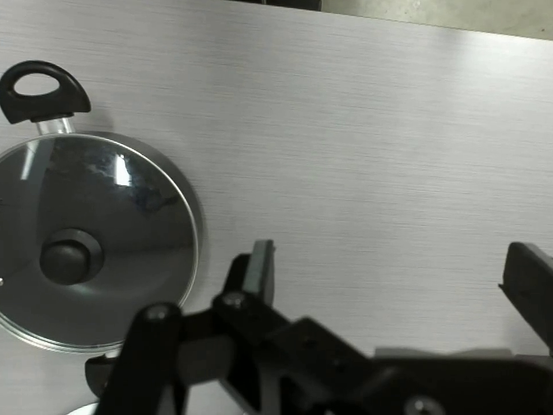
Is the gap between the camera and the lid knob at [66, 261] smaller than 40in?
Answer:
yes
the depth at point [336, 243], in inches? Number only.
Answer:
23.7
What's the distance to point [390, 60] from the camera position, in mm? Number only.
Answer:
543
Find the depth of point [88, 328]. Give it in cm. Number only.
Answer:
50.0
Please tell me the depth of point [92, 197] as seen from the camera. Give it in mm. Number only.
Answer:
451
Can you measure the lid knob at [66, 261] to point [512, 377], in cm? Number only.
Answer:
41.1
